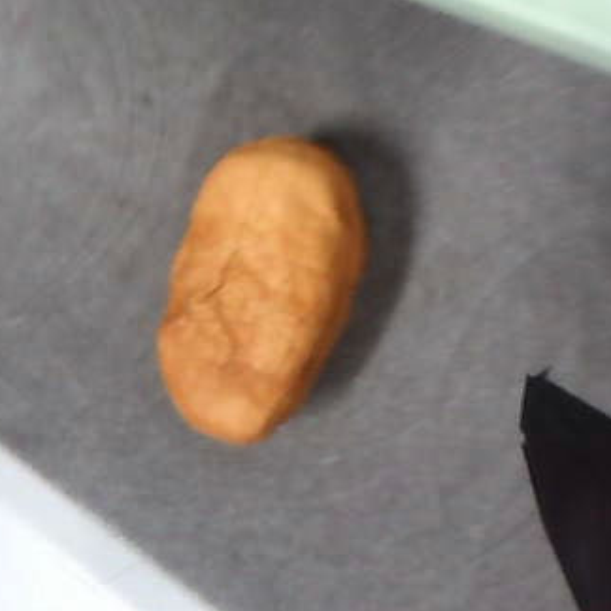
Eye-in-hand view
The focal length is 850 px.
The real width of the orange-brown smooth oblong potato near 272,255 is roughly 5.4 cm.
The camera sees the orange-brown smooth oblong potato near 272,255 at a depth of 24.1 cm.
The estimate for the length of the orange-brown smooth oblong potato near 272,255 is 9.1 cm.
